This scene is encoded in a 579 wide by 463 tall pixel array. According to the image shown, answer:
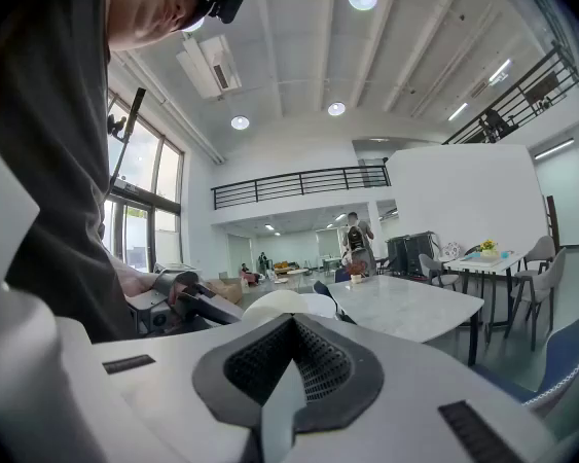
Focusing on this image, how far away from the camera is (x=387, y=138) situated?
4.94 m

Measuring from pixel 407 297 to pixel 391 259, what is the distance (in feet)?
11.91

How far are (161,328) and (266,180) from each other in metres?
5.30

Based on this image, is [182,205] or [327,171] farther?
[327,171]

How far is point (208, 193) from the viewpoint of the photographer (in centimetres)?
488.9

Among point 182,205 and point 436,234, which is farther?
point 182,205

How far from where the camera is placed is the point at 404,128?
4846 millimetres

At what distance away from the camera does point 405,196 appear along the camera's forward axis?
3.95 m

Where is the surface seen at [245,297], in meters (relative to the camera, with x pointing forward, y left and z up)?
(4.573, 1.403, -2.083)

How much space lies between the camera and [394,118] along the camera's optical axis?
4901 mm

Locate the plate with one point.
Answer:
[283, 304]

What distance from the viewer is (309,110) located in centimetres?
509.7

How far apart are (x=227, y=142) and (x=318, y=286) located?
615.5 centimetres

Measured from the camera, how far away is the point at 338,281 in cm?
171.4

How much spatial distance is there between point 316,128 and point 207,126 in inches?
155.19

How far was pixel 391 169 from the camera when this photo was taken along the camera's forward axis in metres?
4.49

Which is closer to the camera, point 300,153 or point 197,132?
point 197,132

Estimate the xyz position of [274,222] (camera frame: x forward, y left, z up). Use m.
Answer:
(6.214, 0.618, 0.354)
